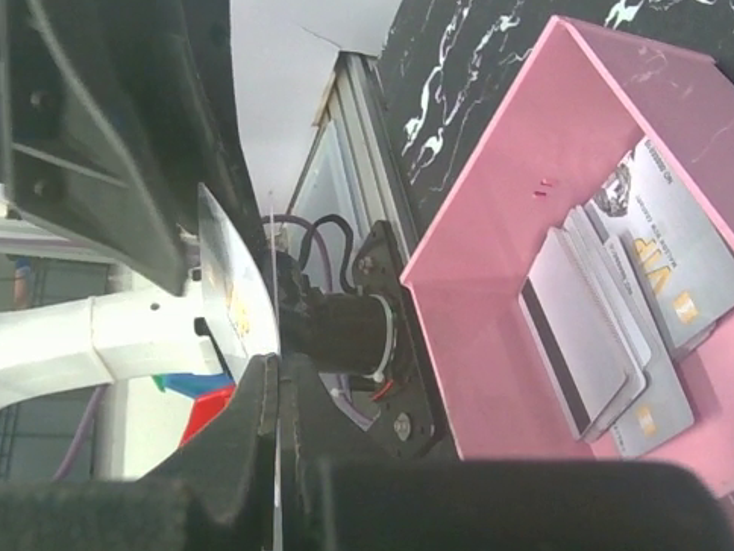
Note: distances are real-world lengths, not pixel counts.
Distance (the spot at <109, 73>, the spot at <320, 28>):
49.9 cm
Distance (the spot at <724, 311>, the spot at <132, 399>):
243.2 cm
Distance (the spot at <701, 328>, the spot at <311, 160>):
56.6 cm
closer to viewer the spot at <724, 311> vs the spot at <132, 399>:
the spot at <724, 311>
the spot at <320, 28> camera depth:
64.3 cm
distance camera to the spot at <311, 160>:
76.8 cm
the spot at <109, 73> depth from viewpoint:
18.0 cm
farthest of the spot at <701, 328> and the spot at <445, 49>:
the spot at <445, 49>
